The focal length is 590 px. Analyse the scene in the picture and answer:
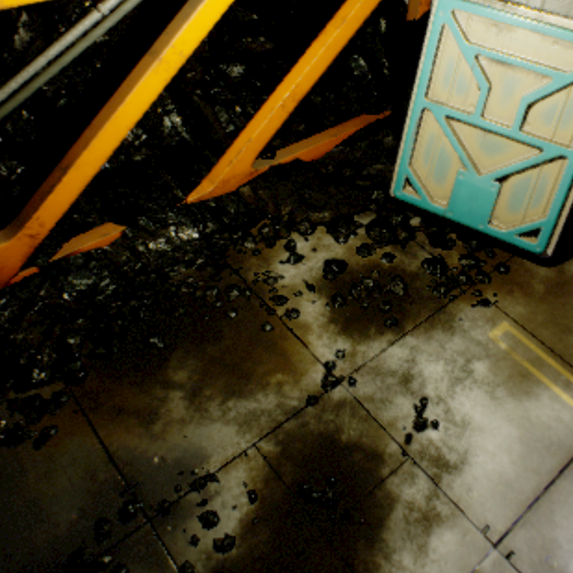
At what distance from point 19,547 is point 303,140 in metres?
4.07

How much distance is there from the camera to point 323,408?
4.38 meters

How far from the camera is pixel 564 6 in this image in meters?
4.21

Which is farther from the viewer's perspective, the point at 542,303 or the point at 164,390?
the point at 542,303

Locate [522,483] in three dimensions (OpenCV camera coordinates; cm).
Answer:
(159, 131, 393)

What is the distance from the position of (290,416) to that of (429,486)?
3.50ft

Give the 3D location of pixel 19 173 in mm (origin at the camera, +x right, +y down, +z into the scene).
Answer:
(-2179, -980, 5333)

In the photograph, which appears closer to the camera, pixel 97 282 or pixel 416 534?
pixel 416 534

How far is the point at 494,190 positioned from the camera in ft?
16.1

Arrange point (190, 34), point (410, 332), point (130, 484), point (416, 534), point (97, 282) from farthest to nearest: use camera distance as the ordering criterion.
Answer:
point (97, 282), point (410, 332), point (190, 34), point (130, 484), point (416, 534)

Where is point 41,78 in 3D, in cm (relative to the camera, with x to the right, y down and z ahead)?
(-153, -135, 399)

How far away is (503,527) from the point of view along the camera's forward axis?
148 inches

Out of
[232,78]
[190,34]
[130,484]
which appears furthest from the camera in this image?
[232,78]

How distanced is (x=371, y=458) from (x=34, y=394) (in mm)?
2398

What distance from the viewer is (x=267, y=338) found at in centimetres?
480

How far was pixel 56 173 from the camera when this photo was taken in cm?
472

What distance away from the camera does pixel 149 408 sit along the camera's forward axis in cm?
447

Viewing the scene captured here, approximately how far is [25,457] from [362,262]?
284 cm

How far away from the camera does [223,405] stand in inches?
175

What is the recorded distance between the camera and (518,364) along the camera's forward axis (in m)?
4.52

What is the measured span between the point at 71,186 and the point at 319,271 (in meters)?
2.06

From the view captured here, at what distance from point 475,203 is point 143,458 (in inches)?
129
